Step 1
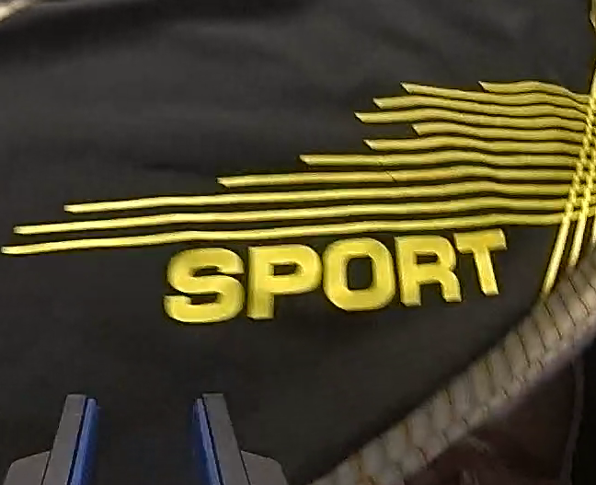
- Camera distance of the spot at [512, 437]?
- Around 0.526 m.
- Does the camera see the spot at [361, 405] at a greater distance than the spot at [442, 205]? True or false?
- false
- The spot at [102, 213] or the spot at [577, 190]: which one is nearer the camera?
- The spot at [102, 213] is in front.
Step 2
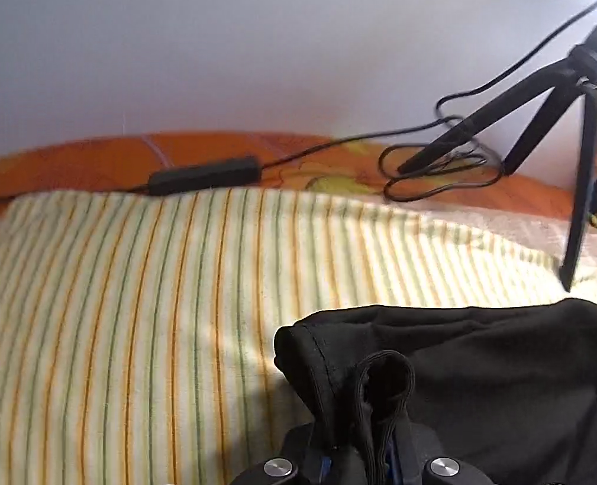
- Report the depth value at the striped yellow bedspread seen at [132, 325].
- Maybe 0.136 m.
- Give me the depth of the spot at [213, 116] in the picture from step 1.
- About 0.199 m from the camera.
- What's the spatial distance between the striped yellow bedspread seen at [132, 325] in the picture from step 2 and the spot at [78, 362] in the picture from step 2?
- roughly 0.028 m
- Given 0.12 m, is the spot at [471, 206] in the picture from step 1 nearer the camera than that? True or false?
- false
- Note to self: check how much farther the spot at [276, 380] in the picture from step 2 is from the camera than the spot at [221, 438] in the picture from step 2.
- 0.020 m more distance.
